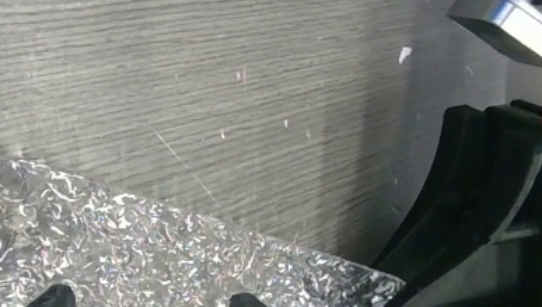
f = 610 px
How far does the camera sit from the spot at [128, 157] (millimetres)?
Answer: about 199 millimetres
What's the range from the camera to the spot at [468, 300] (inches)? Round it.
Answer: about 11 inches
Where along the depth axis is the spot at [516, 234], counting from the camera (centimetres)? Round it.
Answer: about 26 centimetres
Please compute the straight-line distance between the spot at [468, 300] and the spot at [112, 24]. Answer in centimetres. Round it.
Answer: about 19 centimetres
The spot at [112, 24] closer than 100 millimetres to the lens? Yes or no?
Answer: no
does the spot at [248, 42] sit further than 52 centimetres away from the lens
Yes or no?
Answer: no
